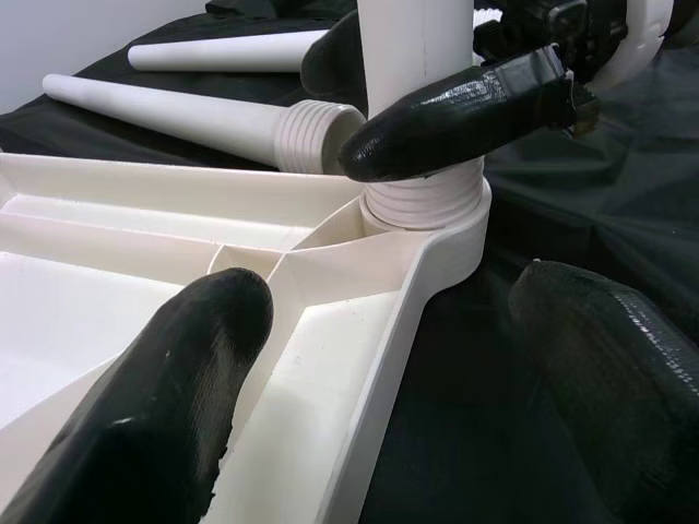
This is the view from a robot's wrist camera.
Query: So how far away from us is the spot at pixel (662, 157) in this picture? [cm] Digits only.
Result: 24.5
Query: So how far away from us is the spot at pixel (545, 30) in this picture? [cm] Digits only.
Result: 14.7
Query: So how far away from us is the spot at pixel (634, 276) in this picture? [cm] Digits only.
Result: 18.4
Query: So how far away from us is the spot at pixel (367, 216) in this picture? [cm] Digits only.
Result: 18.0
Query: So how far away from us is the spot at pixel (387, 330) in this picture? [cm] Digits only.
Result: 14.5
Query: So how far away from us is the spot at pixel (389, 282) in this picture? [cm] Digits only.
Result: 18.1
